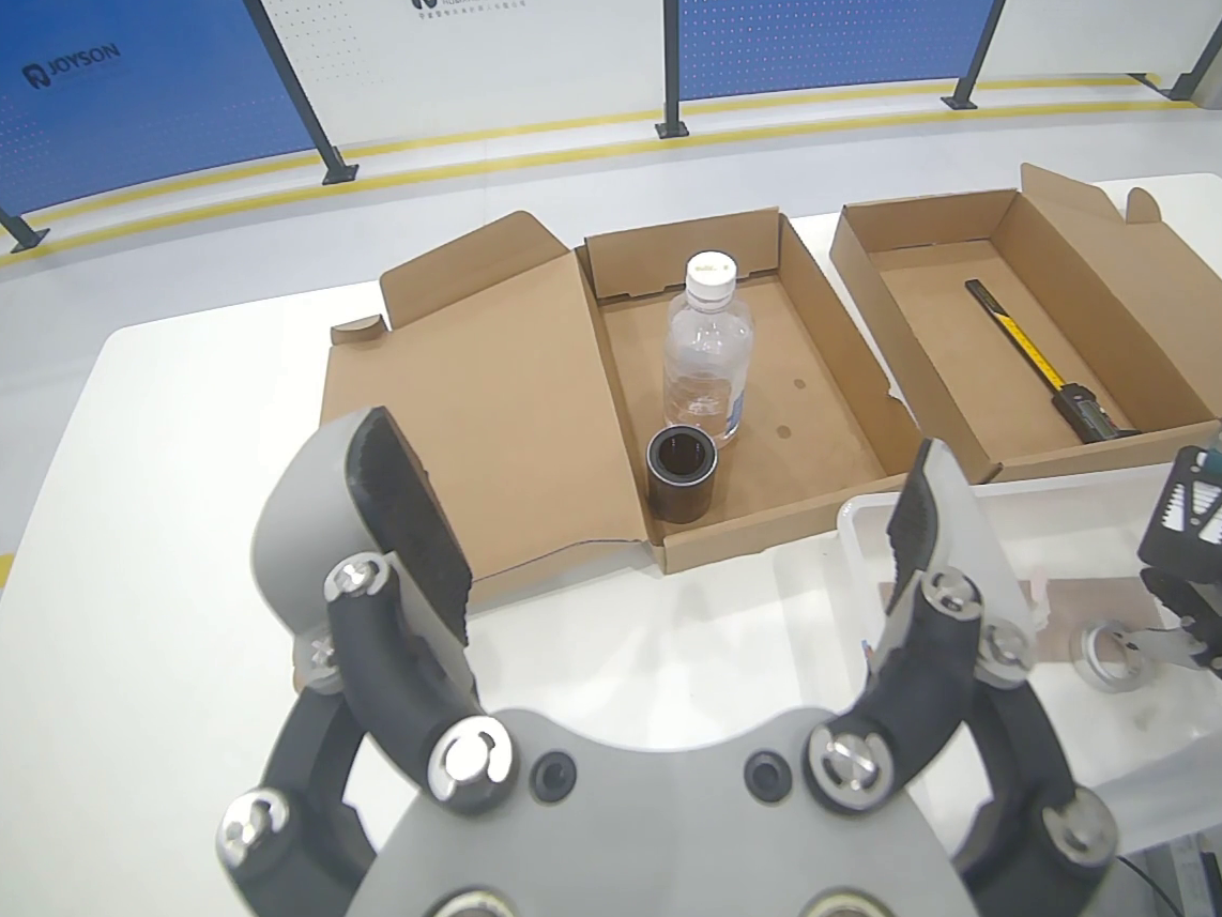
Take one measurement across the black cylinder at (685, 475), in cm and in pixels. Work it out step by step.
True size ≈ 4.7 cm
Opposite edges: (648, 475), (716, 475)
Size in the image = 716 - 648 = 68 px
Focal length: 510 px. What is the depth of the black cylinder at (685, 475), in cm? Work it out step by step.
Distance = focal length × true size / size in the image = 510 × 4.7 / 68 = 35.2 cm
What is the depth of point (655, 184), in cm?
210.3
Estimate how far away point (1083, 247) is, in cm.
50.0
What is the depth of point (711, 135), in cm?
227.9
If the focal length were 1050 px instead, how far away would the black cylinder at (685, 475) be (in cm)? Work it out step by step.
Distance = focal length × true size / size in the image = 1050 × 4.7 / 68 = 72.6 cm
